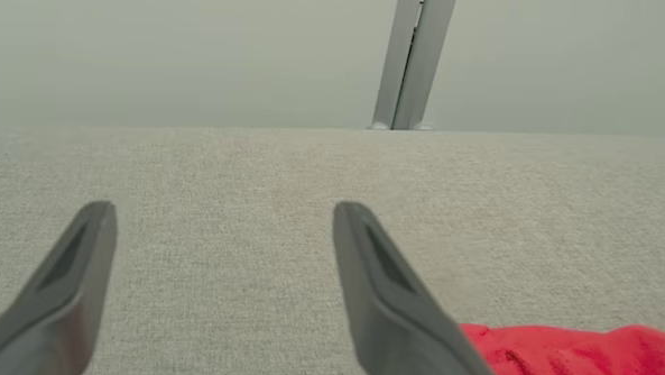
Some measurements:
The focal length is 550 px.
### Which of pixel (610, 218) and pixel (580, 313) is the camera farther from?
Pixel (610, 218).

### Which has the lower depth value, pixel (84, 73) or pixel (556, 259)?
Pixel (556, 259).

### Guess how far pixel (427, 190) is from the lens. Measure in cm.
39.7 cm.

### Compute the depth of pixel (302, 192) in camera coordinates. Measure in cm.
36.8 cm.

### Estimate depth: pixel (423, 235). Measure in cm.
34.6 cm.

